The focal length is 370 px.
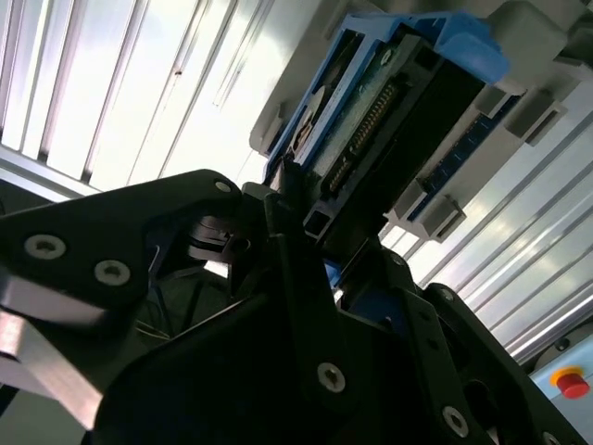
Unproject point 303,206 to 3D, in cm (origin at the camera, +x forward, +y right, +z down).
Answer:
(13.5, 0.3, -0.5)

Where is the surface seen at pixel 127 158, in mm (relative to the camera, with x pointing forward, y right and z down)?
(337, -155, -56)

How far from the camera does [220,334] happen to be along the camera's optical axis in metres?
0.073

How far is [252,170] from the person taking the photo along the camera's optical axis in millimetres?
340

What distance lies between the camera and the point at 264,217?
0.381 feet

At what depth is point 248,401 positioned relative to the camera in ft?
0.208

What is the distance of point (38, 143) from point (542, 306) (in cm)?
55.8

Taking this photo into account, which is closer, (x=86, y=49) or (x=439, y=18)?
(x=439, y=18)

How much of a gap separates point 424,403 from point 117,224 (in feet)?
0.245

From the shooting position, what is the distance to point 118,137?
12.84 inches

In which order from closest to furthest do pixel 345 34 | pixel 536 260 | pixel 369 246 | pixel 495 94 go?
pixel 369 246, pixel 345 34, pixel 495 94, pixel 536 260

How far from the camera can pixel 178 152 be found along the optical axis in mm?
333

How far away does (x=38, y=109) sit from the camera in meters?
0.313

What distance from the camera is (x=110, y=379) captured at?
6.2 centimetres

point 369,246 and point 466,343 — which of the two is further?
point 369,246

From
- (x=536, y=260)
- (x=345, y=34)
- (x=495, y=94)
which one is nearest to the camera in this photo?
(x=345, y=34)

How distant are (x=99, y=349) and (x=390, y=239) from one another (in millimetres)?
340

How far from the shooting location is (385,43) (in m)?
0.130

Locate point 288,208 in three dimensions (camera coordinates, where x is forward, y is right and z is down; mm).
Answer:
(120, -2, -4)

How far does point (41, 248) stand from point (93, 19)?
0.929 ft

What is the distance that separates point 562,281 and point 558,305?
0.037 metres

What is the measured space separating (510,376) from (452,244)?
306 mm

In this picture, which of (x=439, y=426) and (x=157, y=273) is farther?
(x=157, y=273)
